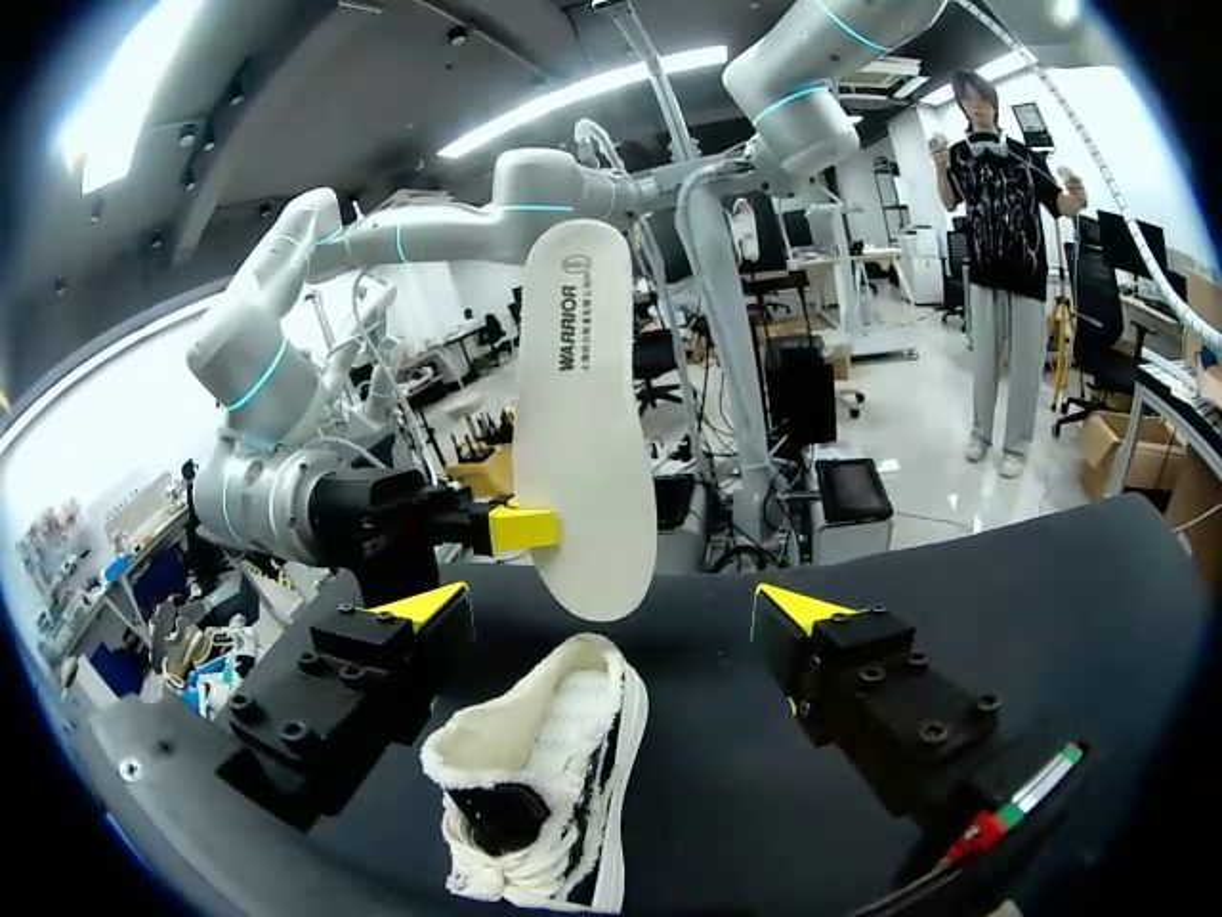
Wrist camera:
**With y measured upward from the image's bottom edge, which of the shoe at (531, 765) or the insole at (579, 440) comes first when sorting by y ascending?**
the shoe

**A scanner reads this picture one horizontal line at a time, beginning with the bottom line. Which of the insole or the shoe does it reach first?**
the shoe

